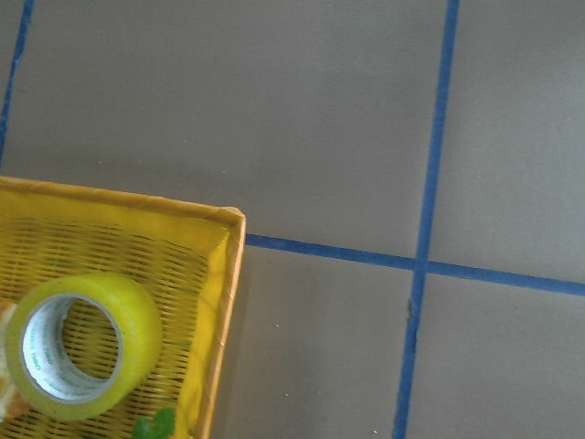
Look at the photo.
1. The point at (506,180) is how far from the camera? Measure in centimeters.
36.0 centimeters.
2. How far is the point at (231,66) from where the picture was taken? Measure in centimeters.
39.1 centimeters.
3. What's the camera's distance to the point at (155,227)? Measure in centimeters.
35.1 centimeters.
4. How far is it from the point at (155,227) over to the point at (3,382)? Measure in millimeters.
176 millimeters.
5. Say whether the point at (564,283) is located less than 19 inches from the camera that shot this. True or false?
True.
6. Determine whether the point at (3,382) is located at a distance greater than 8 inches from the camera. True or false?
True.
